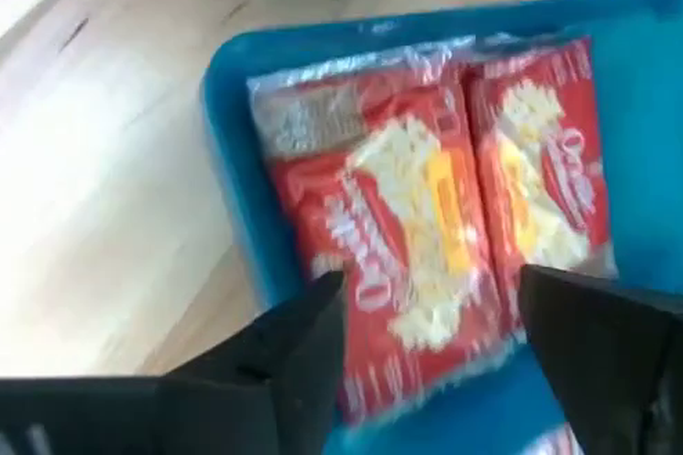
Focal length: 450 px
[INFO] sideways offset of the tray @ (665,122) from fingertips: Right: 0.15 m
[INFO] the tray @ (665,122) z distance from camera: 0.26 m
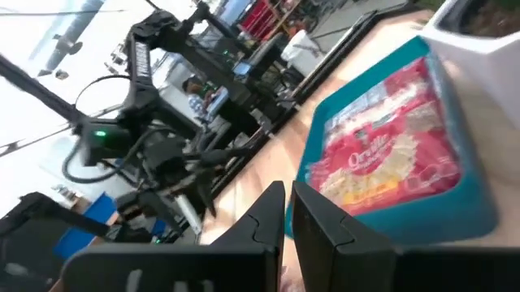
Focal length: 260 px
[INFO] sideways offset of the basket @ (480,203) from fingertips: Right: 0.15 m
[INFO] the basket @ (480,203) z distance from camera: 0.19 m
